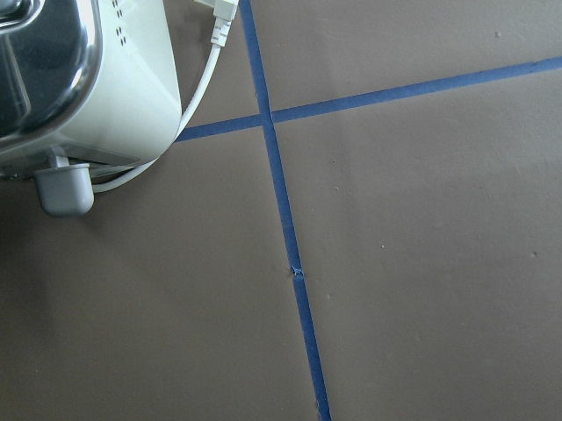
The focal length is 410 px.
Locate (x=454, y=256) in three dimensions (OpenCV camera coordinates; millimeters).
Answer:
(149, 38, 352)

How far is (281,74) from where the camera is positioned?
0.344 meters

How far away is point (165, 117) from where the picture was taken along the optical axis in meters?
0.281

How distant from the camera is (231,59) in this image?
34.2 centimetres

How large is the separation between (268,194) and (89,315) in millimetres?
185

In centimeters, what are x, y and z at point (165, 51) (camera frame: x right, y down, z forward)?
(-8.4, -11.7, 29.6)

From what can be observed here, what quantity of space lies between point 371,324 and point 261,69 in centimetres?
23.7

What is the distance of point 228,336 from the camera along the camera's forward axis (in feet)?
1.155

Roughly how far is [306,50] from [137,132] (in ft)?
0.557

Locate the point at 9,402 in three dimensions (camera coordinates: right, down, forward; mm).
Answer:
(-236, 164, 351)

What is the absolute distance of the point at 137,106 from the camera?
22.7 centimetres

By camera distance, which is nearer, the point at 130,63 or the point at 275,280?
the point at 130,63

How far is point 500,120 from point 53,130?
33.6cm

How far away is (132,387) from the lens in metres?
0.352

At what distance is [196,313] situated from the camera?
351 mm

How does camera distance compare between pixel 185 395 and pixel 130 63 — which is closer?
pixel 130 63

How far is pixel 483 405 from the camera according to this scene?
35.8 cm

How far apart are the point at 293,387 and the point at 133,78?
27.8 centimetres

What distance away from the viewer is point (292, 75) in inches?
13.53

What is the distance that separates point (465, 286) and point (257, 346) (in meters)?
0.187
